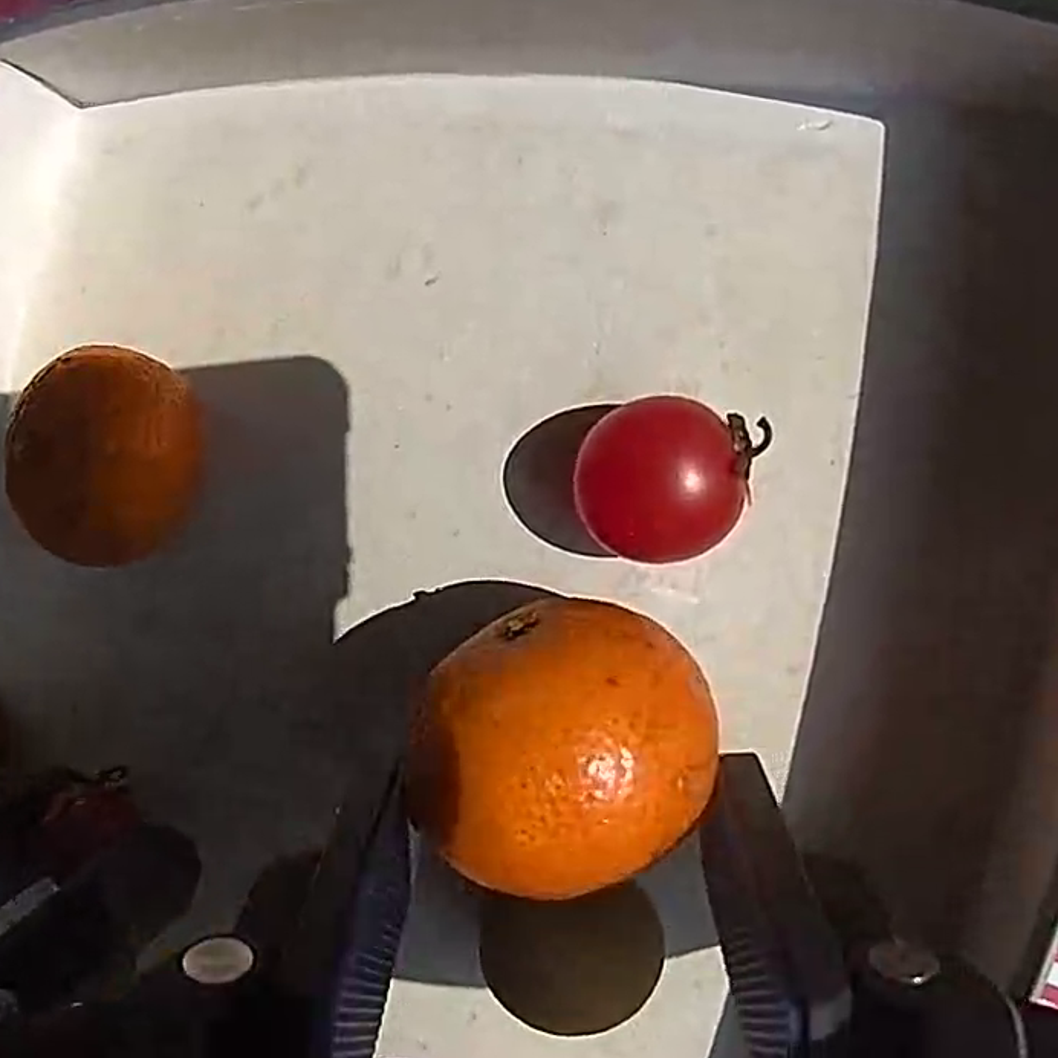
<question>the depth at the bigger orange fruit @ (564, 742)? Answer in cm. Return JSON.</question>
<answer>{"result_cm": 10}</answer>
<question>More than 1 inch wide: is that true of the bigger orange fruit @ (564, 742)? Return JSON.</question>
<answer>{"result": true}</answer>
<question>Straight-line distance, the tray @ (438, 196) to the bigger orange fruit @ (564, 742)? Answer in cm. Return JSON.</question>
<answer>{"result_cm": 9}</answer>
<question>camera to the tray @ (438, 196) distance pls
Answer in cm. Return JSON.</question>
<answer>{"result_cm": 15}</answer>
